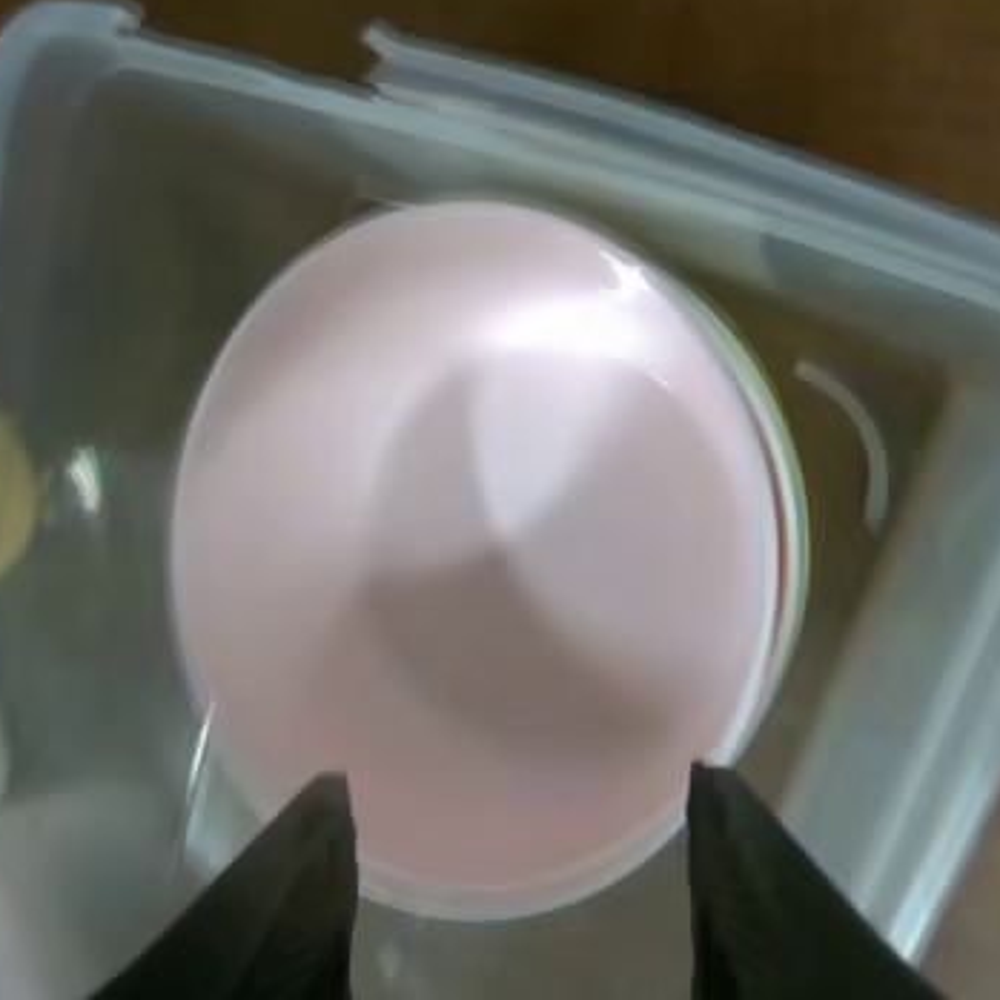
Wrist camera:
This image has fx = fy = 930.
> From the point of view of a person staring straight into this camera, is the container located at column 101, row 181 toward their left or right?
right
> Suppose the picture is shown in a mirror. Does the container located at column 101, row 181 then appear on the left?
no
